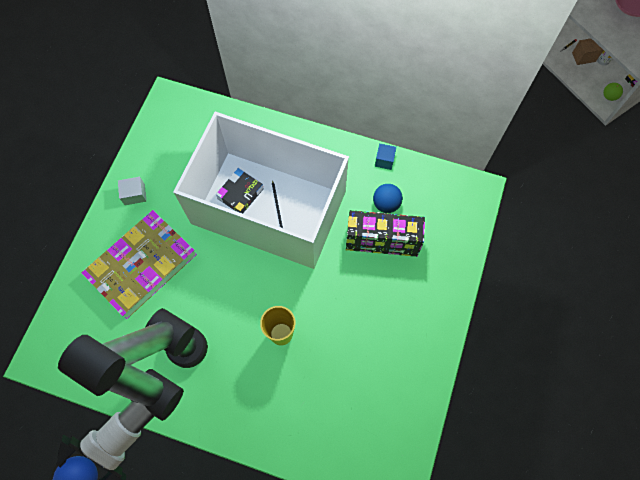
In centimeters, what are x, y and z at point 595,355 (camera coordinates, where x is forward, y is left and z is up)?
(198.8, -91.9, -38.5)

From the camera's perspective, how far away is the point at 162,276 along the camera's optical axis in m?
1.27

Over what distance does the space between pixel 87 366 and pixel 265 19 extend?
3.759 ft

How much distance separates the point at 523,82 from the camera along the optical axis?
5.053 ft

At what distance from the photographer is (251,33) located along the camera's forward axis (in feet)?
5.67

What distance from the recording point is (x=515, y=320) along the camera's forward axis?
2030mm

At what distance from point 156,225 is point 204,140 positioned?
0.23 metres

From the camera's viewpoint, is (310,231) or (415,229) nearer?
(415,229)

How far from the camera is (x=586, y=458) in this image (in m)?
1.88

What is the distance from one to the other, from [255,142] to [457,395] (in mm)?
1132

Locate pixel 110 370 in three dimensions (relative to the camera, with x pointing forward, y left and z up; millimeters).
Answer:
(849, 299, -186)

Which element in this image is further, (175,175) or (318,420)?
(175,175)

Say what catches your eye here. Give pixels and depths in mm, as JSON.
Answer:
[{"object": "book", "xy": [139, 264], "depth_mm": 1284}, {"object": "cube", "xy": [385, 156], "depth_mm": 1361}]

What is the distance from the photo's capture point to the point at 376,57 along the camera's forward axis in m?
1.64

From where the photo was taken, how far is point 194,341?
1198 millimetres

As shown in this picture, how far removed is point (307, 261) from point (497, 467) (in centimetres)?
106.5

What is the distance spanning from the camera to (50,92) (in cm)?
235.9
